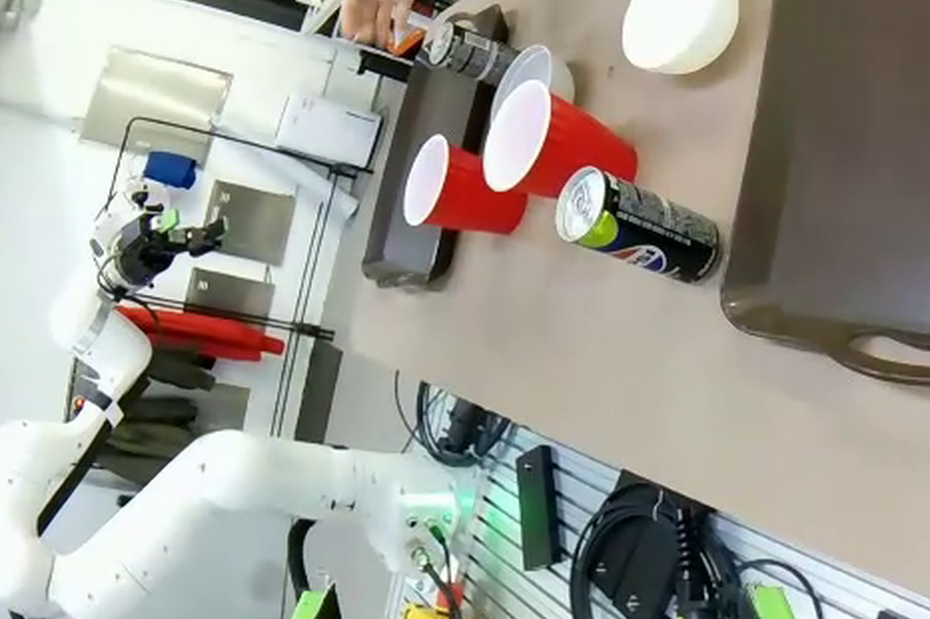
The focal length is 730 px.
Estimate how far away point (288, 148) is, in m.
4.13
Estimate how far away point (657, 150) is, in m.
0.58
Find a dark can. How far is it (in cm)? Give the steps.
Location: (609, 214)
Endpoints: (626, 262), (651, 192)
Apparent span = √((651 − 626)² + (262 − 192)²) = 74 px
Real span ≈ 5.0 cm
Distance from the camera = focal length × real span ÷ apparent span = 730 × 5.0 ÷ 74 = 49.3 cm
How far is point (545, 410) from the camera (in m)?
0.67
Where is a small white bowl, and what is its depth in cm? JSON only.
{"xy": [685, 8], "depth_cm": 50.7}
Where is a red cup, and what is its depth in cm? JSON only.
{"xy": [543, 138], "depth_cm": 54.1}
